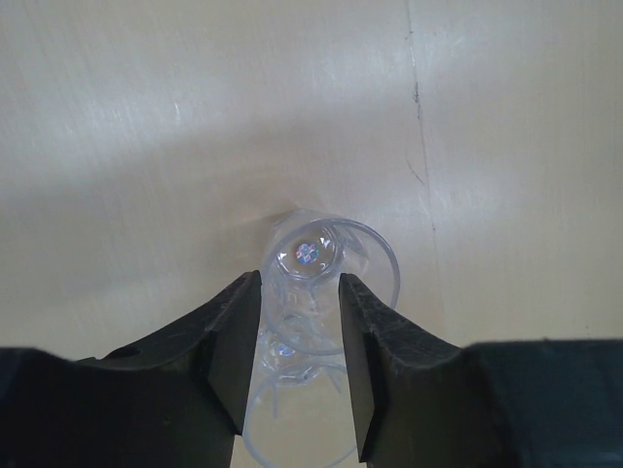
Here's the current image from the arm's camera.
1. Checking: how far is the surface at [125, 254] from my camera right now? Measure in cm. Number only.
21.3
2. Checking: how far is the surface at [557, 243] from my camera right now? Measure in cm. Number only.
27.1
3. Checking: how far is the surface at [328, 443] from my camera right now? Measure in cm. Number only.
27.4
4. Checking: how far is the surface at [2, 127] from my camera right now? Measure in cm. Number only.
18.7
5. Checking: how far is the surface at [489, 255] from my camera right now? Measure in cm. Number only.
26.2
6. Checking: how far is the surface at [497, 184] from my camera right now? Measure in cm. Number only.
25.0
